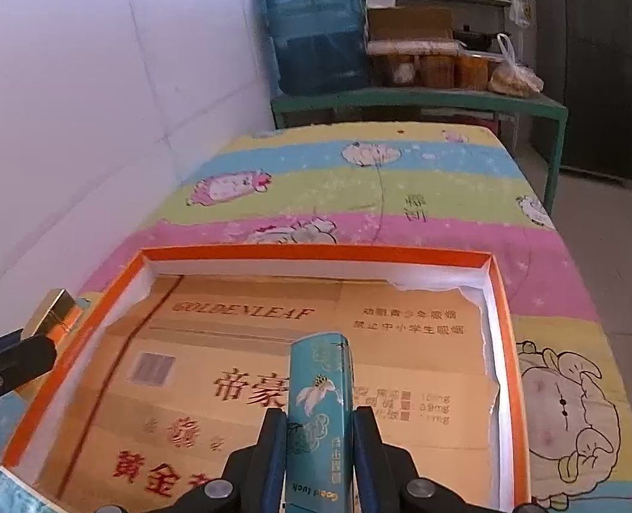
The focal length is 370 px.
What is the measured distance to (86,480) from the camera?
16.4 cm

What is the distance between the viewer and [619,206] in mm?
1349

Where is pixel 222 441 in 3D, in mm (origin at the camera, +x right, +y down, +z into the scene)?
(-53, 101, 180)

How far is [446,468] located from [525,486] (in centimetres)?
4.8

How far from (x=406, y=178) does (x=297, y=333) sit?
273 millimetres

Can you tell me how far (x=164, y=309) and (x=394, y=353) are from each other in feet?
0.613

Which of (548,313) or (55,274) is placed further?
(55,274)

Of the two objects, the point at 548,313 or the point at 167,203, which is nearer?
the point at 548,313

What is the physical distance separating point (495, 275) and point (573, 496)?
5.89 inches

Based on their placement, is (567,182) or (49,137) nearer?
(49,137)

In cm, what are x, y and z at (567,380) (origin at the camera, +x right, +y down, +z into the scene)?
(16.0, 7.1, 18.2)

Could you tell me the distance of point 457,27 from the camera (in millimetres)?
1693

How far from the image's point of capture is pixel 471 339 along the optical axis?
0.216 metres

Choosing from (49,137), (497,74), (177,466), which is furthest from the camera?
(497,74)

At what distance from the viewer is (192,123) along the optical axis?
59.1cm

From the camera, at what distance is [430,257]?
10.01 inches

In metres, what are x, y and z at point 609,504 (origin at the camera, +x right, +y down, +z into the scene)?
(0.158, 0.121, 0.111)

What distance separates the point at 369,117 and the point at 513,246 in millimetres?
910

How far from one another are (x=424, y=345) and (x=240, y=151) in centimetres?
51.7

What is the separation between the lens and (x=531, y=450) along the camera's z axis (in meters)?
0.152

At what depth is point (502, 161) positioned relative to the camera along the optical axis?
469mm

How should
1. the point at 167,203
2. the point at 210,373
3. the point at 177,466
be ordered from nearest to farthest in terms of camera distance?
the point at 177,466 → the point at 210,373 → the point at 167,203

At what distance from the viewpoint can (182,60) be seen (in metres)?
0.541
